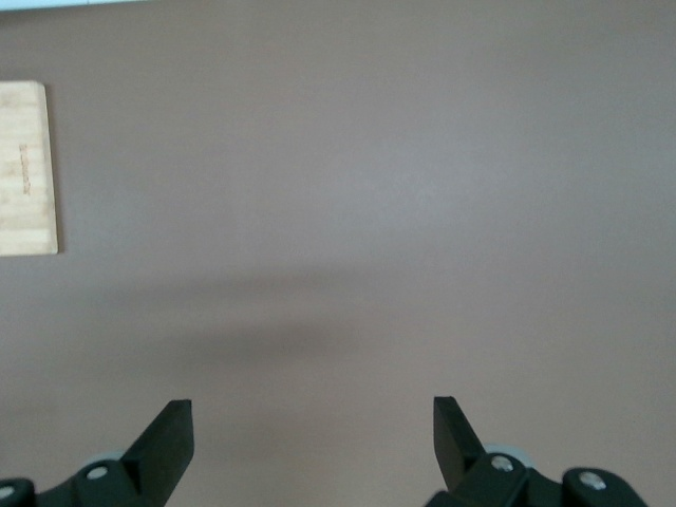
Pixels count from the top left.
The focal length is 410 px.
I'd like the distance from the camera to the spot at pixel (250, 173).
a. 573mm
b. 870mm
a. 573mm
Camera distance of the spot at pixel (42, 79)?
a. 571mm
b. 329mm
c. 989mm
a. 571mm
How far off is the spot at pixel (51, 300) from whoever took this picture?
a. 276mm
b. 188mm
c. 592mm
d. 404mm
c. 592mm
